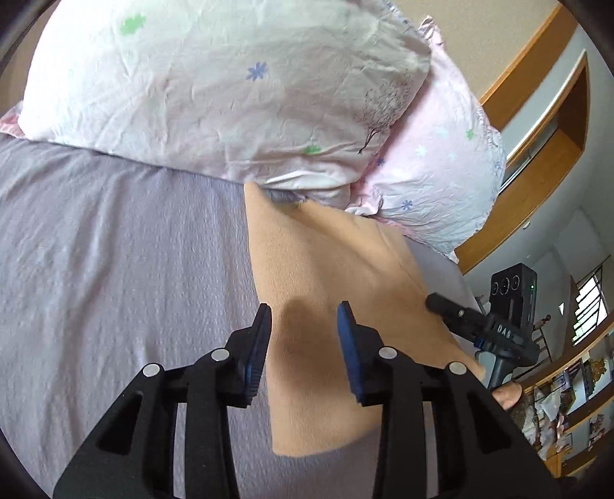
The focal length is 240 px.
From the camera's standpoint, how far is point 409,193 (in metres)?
0.384

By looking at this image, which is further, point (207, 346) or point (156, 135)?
point (156, 135)

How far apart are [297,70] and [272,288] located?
202 millimetres

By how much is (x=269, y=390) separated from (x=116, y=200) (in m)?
0.198

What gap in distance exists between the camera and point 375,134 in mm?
304

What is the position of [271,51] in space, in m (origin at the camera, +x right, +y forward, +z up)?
(-0.030, 0.156, 0.179)

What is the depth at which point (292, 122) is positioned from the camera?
0.221 meters

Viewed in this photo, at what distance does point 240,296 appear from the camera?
7.17 inches

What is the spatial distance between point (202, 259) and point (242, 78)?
0.164 m

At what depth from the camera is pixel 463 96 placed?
30.0cm

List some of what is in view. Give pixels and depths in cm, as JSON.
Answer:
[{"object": "grey bedsheet", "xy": [114, 268], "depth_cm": 12.9}]

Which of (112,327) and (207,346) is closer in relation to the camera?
(112,327)

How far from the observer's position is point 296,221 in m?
0.241

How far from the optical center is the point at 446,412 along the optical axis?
51mm

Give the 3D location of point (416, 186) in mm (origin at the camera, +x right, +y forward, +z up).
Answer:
(196, 375, 112)

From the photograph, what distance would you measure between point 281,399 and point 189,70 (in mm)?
257

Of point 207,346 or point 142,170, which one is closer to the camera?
point 207,346

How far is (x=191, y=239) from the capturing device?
0.608 ft
